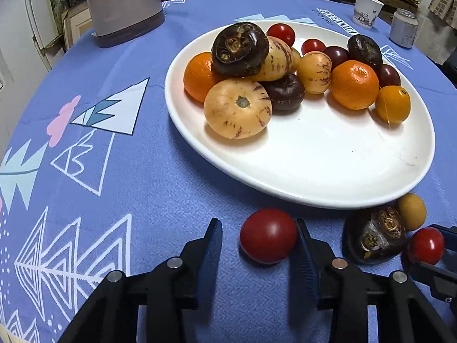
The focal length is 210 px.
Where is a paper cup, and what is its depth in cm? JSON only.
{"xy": [367, 8], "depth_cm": 32.4}
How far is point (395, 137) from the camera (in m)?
0.166
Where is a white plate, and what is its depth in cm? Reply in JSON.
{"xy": [324, 157], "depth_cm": 15.1}
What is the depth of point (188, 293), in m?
0.065
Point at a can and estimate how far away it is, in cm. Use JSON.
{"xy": [405, 28], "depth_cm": 29.8}
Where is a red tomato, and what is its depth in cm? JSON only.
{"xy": [269, 235], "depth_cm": 10.0}
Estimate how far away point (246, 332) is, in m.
0.093
